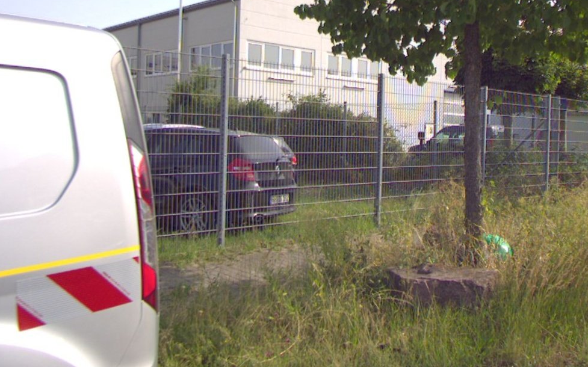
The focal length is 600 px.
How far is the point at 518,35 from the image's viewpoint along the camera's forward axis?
4772 millimetres

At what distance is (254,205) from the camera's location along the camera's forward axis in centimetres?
727

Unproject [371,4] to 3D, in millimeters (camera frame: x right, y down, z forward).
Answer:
(654, -1457, 4950)

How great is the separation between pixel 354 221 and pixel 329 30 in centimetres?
383

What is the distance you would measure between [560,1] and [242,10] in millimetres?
23604

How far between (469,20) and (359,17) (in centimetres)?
89

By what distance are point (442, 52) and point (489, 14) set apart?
1321 mm

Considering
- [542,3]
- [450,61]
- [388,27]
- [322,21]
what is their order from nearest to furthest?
[542,3] < [388,27] < [322,21] < [450,61]

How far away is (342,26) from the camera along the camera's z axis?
5.04 meters

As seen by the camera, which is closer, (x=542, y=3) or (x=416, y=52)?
(x=542, y=3)

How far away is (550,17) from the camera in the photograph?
4043 millimetres

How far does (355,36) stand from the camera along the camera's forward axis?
4.74 m

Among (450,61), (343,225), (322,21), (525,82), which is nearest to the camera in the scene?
(322,21)

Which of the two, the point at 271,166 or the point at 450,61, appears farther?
the point at 271,166

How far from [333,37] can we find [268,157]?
2.27 metres

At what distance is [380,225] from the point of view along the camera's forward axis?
810cm

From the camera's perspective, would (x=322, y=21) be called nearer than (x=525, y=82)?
Yes

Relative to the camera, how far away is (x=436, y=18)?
4366mm

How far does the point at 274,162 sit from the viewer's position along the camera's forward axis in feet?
24.3

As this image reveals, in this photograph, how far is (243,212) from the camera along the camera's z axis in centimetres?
676

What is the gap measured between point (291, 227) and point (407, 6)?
413 centimetres

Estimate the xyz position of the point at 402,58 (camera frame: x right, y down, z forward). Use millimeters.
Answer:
(1069, -1185, 5785)

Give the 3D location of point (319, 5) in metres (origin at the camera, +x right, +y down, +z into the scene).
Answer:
(0.22, -1.49, 5.07)
